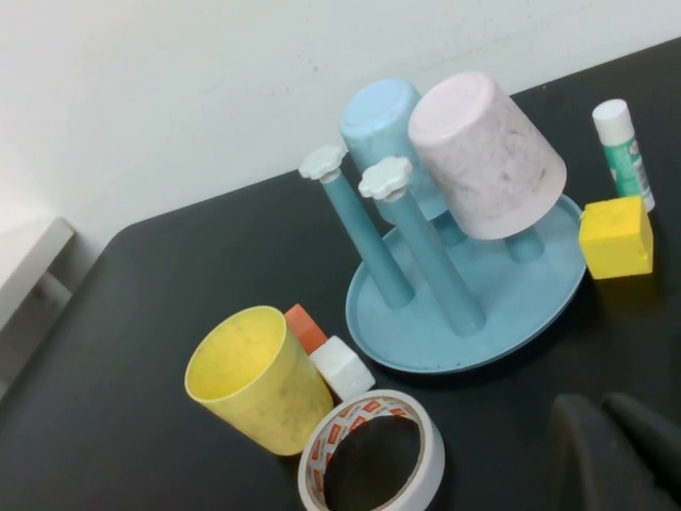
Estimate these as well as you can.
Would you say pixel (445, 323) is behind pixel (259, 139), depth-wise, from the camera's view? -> no
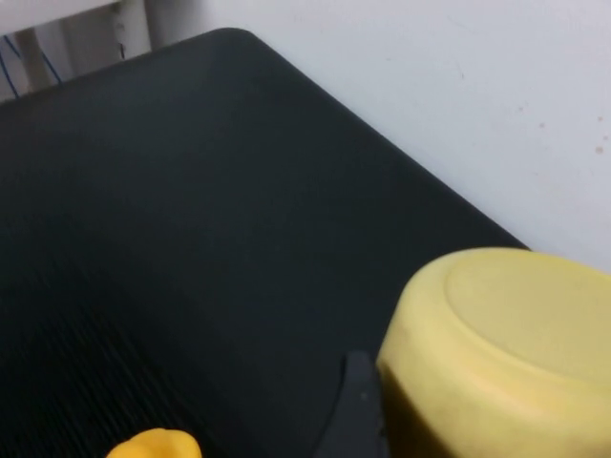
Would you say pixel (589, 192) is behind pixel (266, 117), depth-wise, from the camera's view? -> no
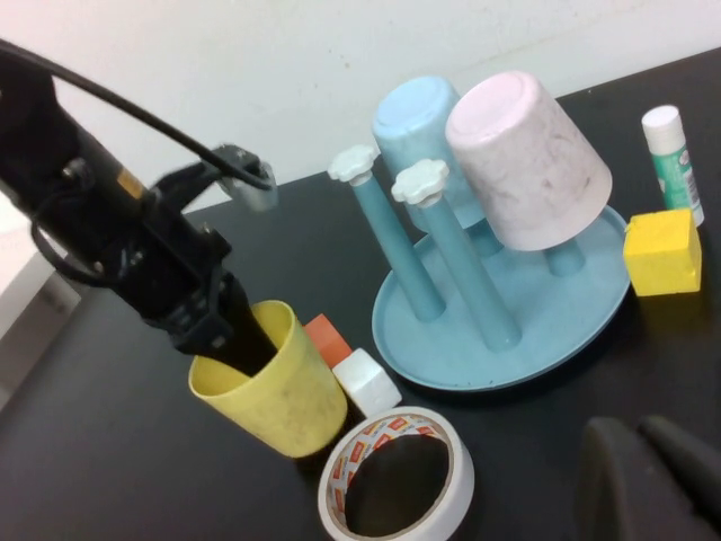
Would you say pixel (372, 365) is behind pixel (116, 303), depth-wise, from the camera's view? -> no
